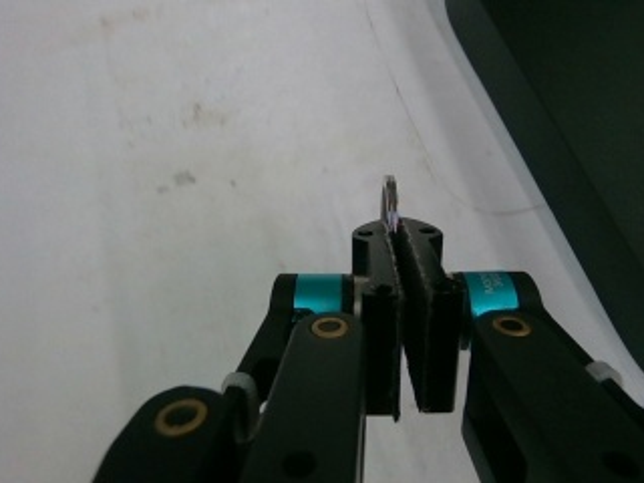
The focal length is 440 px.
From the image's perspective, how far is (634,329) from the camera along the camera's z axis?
14.4 cm

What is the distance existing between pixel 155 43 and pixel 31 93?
0.06m

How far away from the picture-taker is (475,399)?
72 millimetres

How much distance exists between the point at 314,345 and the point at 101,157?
0.17 metres

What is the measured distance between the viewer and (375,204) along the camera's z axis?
0.580 feet

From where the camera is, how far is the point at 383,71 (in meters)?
0.20

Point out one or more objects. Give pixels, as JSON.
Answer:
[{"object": "small metal ring", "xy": [389, 198]}]

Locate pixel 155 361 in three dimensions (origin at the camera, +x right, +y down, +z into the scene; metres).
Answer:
(-0.060, 0.044, 0.163)

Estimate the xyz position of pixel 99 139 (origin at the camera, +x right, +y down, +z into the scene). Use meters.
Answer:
(-0.097, -0.044, 0.196)

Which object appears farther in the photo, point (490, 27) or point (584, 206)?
point (490, 27)

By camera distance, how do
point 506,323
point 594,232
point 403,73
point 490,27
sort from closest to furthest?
point 506,323, point 594,232, point 490,27, point 403,73

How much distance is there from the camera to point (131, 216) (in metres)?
0.18

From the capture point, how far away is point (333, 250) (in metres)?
0.17

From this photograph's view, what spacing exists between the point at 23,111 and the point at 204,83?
0.269ft

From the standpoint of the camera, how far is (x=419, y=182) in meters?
0.18

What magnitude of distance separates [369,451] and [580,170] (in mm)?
120

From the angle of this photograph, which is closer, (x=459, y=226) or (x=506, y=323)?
(x=506, y=323)

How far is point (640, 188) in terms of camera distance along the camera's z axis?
0.558 feet
